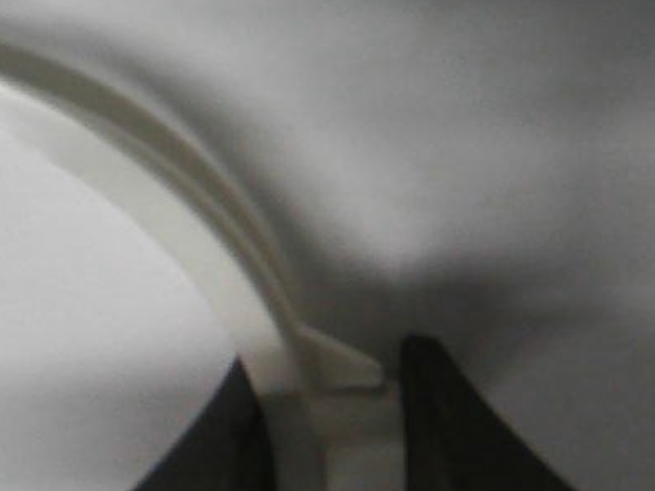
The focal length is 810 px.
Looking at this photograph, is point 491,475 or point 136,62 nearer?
point 491,475

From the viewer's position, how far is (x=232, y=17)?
0.372 ft

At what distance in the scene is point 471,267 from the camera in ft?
0.394

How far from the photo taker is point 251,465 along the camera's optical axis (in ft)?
0.277

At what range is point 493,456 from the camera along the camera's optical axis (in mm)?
83

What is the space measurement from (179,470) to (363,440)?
0.023m

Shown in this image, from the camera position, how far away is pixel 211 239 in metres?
0.095

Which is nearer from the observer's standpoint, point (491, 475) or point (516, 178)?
point (491, 475)

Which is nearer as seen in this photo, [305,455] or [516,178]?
[305,455]

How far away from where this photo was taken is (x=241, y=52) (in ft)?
0.376

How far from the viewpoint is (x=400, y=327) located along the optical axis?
124 mm

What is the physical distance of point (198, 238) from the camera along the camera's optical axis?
0.313ft

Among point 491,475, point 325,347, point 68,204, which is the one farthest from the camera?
point 68,204

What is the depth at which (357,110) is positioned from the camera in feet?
0.378

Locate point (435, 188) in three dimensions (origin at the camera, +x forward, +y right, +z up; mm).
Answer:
(117, 16, 8)

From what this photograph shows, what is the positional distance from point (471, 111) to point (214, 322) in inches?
1.99

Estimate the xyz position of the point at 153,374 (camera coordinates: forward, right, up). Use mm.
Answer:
(131, -27, -20)

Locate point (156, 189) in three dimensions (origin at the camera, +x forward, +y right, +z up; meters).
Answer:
(0.094, -0.020, 0.006)

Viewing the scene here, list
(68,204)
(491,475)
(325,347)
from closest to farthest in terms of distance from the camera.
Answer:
(491,475), (325,347), (68,204)

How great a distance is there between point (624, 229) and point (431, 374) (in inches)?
1.49

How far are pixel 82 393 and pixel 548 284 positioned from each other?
7.5 centimetres

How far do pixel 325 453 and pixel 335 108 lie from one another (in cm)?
4.7
